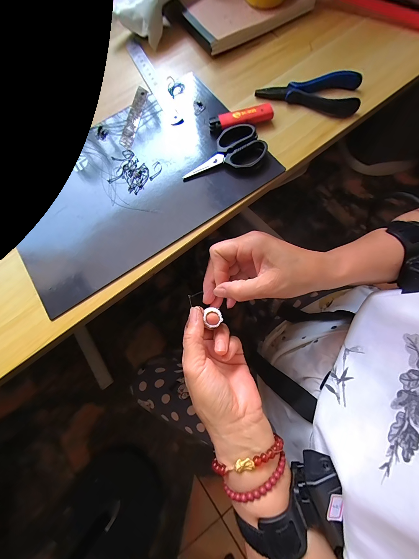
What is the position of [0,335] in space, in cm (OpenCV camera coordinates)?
(-21.3, 5.7, 22.9)

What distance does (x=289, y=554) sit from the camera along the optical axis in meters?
0.183

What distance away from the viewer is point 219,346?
0.235 m

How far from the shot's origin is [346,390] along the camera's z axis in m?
0.228

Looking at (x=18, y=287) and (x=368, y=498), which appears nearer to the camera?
(x=368, y=498)

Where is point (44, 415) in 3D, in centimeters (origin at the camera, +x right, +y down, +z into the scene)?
(-71.2, 58.6, 96.4)

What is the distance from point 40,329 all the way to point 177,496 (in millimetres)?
1043

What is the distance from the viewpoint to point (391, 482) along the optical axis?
154mm

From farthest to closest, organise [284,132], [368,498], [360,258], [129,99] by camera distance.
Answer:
[129,99], [284,132], [360,258], [368,498]

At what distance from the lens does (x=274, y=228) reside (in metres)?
1.137

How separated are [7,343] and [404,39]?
625 millimetres

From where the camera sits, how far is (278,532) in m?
0.182

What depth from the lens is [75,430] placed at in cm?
99.2

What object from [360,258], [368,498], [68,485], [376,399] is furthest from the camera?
[68,485]

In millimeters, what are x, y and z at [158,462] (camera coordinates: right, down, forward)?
(-208, 750, 916)

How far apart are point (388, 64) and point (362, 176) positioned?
44.88 inches

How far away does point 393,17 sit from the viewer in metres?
0.311

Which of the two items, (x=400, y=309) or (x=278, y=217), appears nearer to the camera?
(x=400, y=309)

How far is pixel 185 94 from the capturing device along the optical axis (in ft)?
0.988

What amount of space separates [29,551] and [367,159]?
7.533 feet

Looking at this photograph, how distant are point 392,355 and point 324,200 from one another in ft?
3.956

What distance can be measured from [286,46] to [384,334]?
1.315 feet

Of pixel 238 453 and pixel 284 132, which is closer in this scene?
pixel 238 453
